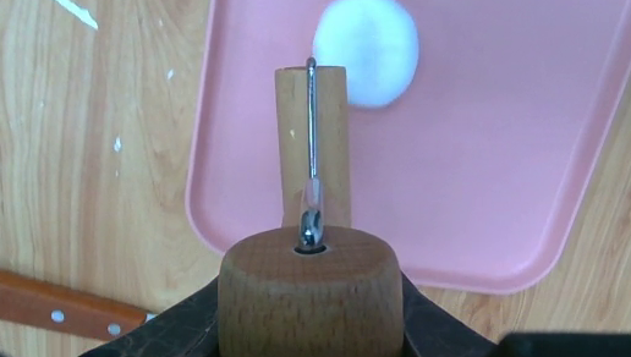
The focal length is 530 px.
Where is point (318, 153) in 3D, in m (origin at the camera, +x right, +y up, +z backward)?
(0.002, 0.010, -0.213)

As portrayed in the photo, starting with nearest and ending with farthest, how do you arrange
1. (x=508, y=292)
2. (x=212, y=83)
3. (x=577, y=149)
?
(x=212, y=83), (x=577, y=149), (x=508, y=292)

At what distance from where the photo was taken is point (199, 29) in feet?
0.87

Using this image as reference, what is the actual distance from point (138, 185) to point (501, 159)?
203 millimetres

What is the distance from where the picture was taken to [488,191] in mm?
304

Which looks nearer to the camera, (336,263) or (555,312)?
(336,263)

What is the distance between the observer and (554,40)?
27.8cm

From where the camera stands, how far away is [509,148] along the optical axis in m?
0.30

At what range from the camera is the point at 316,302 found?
0.261ft

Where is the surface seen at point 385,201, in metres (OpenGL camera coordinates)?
(0.041, -0.013, -0.300)

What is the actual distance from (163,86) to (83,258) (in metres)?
0.11

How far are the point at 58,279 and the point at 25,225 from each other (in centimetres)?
3.5

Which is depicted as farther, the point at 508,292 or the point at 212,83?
the point at 508,292

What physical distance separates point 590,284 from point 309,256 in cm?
30.7

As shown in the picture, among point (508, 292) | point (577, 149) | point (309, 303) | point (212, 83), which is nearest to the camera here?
point (309, 303)

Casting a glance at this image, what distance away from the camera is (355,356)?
81 mm

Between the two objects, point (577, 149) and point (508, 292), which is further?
point (508, 292)

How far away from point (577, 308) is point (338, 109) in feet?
0.77

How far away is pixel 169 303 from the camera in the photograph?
309mm

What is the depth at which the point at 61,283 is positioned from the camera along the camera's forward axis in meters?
0.30

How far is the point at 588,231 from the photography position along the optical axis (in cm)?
32.0

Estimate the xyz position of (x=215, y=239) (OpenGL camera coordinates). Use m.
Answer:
(-0.056, -0.034, -0.299)

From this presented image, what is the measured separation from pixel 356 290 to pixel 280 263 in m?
0.01
